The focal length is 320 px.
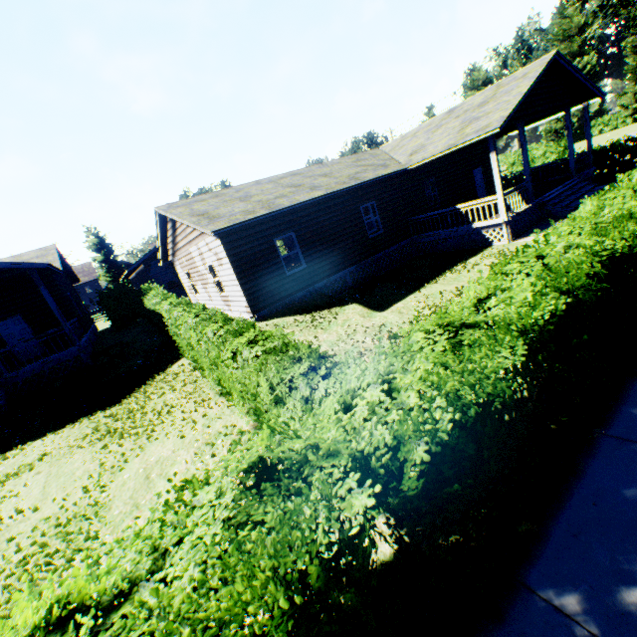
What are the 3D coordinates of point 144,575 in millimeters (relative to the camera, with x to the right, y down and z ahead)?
(-1161, 1720, 2129)

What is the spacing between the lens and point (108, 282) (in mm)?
46781

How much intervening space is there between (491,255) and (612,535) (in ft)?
38.6

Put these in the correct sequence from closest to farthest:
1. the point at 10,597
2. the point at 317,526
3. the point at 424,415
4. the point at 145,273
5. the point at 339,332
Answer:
the point at 424,415
the point at 317,526
the point at 10,597
the point at 339,332
the point at 145,273

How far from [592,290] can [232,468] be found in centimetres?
473

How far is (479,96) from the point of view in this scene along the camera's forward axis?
16.0 metres

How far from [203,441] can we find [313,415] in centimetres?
407

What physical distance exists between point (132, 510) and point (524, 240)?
1561cm

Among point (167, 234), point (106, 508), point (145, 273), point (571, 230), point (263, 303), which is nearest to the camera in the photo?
point (571, 230)

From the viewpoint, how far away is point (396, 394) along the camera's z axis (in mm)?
2949

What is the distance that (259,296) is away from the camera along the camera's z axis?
12805 millimetres

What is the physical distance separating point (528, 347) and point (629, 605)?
2.16 metres

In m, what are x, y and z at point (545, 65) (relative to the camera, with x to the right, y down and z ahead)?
(9.38, -10.44, 13.13)

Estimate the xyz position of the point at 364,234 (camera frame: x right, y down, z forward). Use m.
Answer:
(2.27, -4.13, 15.62)

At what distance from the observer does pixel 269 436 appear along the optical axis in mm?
2975

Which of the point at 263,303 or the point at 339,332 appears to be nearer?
the point at 339,332

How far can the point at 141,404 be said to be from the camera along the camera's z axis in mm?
9414

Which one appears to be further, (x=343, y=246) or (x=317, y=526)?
(x=343, y=246)

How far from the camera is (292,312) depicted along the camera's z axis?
1293 centimetres

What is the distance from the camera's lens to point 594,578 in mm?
2729

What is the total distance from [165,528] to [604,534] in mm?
3902

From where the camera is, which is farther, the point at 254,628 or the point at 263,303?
the point at 263,303

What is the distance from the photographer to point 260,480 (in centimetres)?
277
